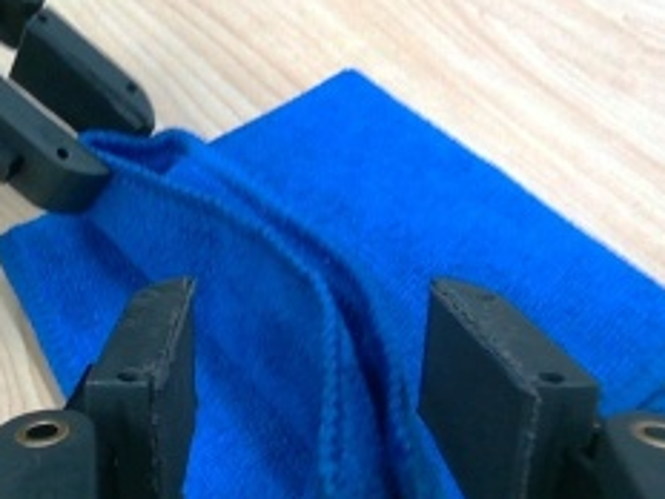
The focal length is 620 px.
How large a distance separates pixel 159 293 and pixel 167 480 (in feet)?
0.10

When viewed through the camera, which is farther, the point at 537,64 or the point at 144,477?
the point at 537,64

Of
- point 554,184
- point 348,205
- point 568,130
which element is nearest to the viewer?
point 348,205

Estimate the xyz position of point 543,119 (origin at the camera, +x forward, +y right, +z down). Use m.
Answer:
(0.252, 0.079, -0.049)

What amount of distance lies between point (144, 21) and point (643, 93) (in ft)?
0.71

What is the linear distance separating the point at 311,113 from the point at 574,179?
96 mm

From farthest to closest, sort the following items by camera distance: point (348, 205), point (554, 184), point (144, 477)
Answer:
point (554, 184), point (348, 205), point (144, 477)

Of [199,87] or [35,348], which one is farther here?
[199,87]

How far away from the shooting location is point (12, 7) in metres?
0.17

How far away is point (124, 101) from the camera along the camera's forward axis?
0.587 feet

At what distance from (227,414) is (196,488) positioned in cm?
1.9

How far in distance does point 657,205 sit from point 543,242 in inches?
2.80

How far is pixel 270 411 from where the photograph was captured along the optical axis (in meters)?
0.15

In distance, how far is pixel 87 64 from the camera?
17.6 cm

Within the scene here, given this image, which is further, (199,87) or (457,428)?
(199,87)

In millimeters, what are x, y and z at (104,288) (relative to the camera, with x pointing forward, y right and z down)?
(169, -65, 11)

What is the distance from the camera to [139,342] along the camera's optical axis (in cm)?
7.8

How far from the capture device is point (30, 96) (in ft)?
0.61

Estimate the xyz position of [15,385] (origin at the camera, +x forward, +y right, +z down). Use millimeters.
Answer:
(163, -89, 38)

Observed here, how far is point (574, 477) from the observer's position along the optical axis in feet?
0.23

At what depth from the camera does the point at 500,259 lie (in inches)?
6.82

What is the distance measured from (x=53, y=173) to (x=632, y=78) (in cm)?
23.2

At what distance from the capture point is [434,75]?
268 millimetres
